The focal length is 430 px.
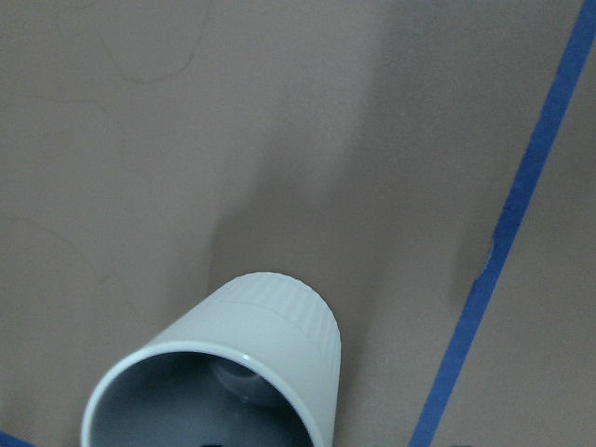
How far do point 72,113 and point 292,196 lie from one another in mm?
127

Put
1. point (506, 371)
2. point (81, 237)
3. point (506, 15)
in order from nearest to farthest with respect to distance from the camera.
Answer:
point (506, 15)
point (506, 371)
point (81, 237)

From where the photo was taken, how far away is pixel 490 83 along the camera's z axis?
196 mm

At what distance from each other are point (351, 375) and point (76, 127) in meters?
0.197

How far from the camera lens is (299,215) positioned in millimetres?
219

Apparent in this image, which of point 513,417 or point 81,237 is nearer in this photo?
point 513,417

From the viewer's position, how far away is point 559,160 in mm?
196

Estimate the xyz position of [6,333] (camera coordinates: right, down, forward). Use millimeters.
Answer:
(-176, 67, 257)

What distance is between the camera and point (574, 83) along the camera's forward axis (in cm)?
19.0

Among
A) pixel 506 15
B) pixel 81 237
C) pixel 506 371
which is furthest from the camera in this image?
pixel 81 237

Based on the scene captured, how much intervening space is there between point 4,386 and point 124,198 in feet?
0.480

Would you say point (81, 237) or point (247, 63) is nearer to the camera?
point (247, 63)

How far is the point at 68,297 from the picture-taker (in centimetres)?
24.7

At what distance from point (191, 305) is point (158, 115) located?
0.103m

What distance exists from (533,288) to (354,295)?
0.085 meters

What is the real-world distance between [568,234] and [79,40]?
261 millimetres

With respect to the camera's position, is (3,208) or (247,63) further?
(3,208)

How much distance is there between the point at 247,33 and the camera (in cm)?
20.9

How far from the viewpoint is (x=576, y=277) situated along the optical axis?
20.3cm

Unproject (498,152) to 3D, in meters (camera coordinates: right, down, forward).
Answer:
(0.092, -0.032, 0.200)

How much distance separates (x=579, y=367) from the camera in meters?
0.209

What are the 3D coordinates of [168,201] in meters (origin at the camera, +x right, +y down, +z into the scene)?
(-0.070, -0.011, 0.229)

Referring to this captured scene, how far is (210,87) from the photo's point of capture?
0.216 m
